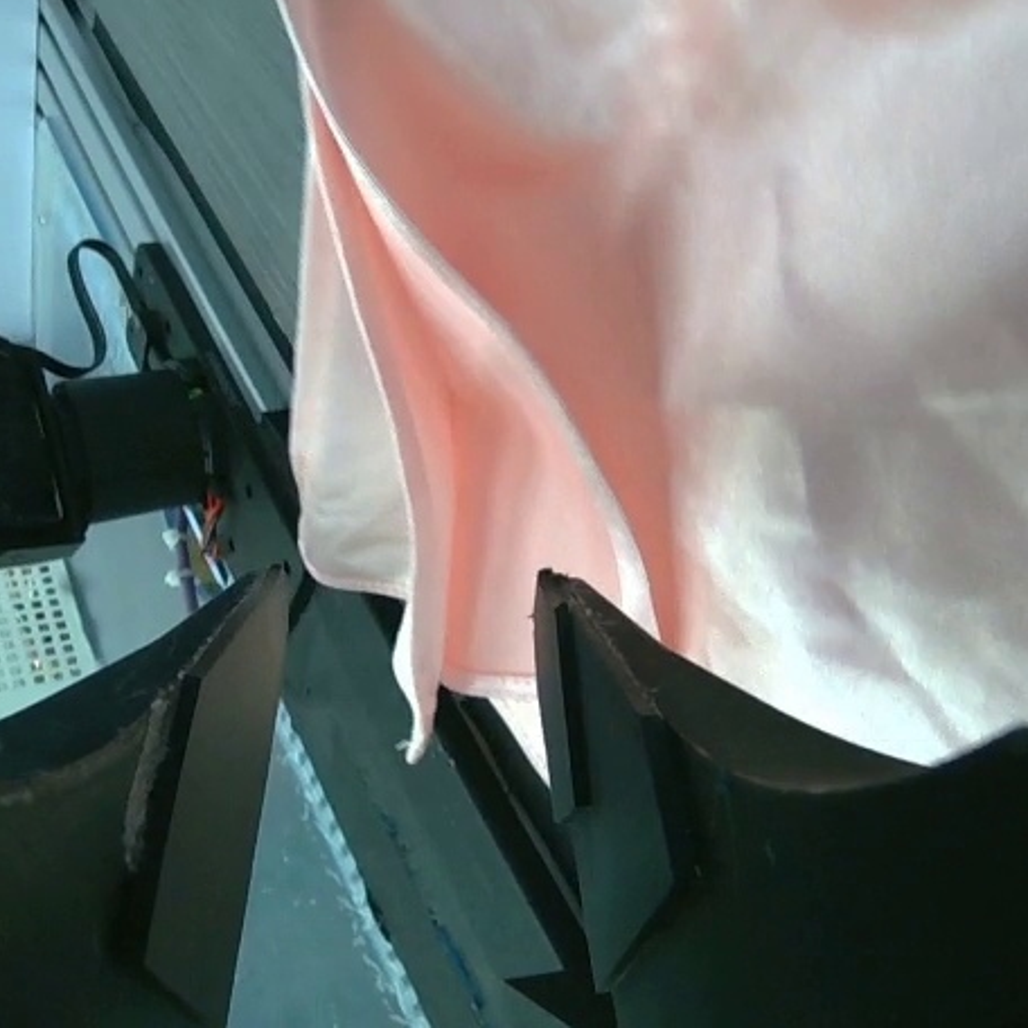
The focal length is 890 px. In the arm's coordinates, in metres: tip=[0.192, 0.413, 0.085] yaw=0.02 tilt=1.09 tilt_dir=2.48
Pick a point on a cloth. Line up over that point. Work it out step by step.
Cloth: pixel (722, 289)
Spot straight below the gripper: (696, 519)
Gap right in the picture ~ 0.002 m
Gap up in the picture ~ 0.048 m
Picture right, in the arm's axes = (cos(yaw), sin(yaw)) = (cos(0.02), sin(0.02)) = (1.000, 0.020)
Picture up, in the arm's axes = (-sin(yaw), cos(yaw)) = (-0.020, 1.000)
Move = gap right * picture right + gap up * picture up = 0.002 * (1.000, 0.020) + 0.048 * (-0.020, 1.000) = (0.001, 0.048) m
New position = tip + move = (0.192, 0.413) + (0.001, 0.048) = (0.193, 0.461) m
Length of the move = sqrt(0.001**2 + 0.048**2) = 0.048 m
Lined up before moving (within 0.02 m)? 0.048 >= 0.02, so no
